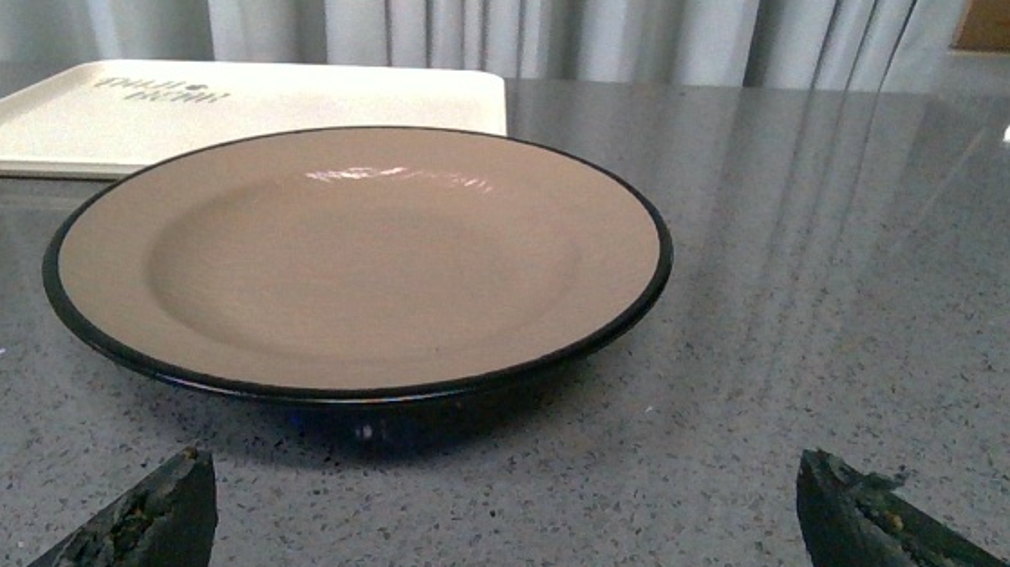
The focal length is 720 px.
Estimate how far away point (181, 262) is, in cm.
28.0
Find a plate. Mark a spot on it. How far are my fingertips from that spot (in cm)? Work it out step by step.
Where the fingertips would meet: at (489, 471), depth: about 10.0 cm
Plate: at (336, 264), depth: about 30.7 cm
Ahead = object depth - fingertip depth = 30.7 - 10.0 = 20.7 cm
Right of the fingertips: about -4.9 cm
Down from the fingertips: about -4.2 cm
Total distance = sqrt(ahead^2 + right^2 + down^2) = sqrt(20.7^2 + (-4.9)^2 + (-4.2)^2) = 21.7 cm
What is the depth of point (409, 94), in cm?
61.2
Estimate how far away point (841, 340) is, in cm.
29.8
